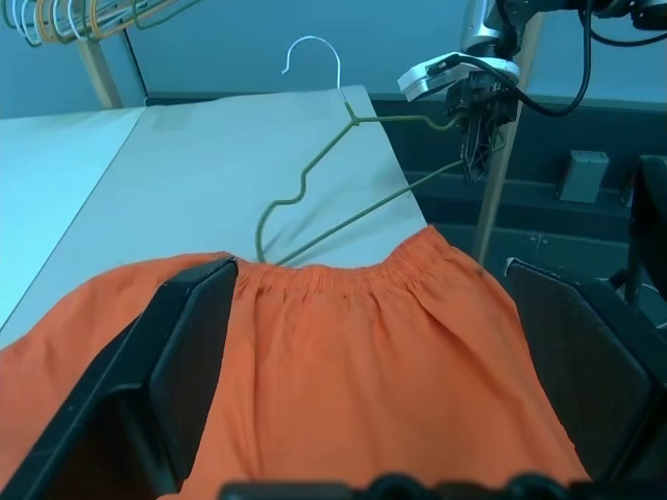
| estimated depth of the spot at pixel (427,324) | 0.29 meters |
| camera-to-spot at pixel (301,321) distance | 0.30 meters |
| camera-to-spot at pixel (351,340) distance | 0.28 meters |
